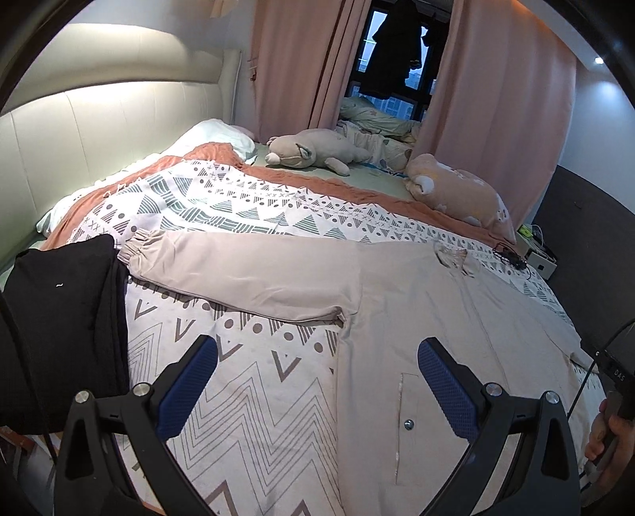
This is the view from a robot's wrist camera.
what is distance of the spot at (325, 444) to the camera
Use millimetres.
around 227 mm

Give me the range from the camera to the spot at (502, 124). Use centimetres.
around 112.1 cm

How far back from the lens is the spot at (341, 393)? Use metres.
around 0.278 m

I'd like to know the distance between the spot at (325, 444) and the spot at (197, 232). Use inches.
around 19.1 in

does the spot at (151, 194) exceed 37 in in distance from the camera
nope

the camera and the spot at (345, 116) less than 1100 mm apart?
nope

